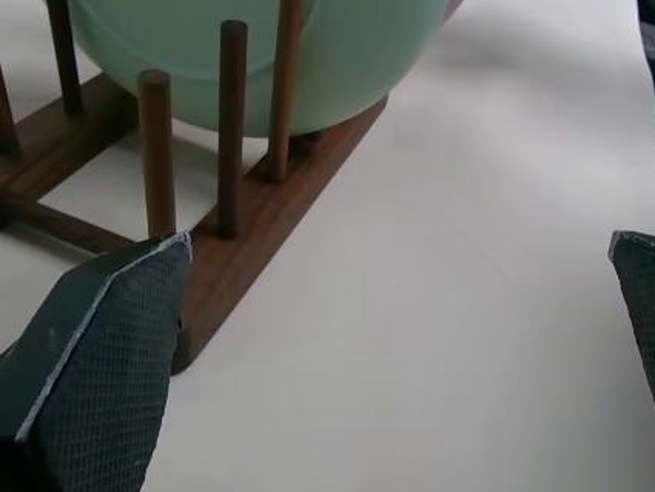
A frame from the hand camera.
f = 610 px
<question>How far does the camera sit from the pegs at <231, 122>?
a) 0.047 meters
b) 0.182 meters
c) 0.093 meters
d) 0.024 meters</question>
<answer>b) 0.182 meters</answer>
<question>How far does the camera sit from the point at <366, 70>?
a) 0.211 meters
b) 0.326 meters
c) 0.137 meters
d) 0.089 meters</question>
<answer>a) 0.211 meters</answer>
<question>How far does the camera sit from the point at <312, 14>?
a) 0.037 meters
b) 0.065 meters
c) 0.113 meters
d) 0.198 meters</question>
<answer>d) 0.198 meters</answer>
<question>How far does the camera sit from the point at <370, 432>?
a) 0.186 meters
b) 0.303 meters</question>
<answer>a) 0.186 meters</answer>
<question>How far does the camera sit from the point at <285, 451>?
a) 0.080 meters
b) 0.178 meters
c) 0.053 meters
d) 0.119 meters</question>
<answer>b) 0.178 meters</answer>
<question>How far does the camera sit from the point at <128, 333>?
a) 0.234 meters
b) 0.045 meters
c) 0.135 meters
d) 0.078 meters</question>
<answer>d) 0.078 meters</answer>
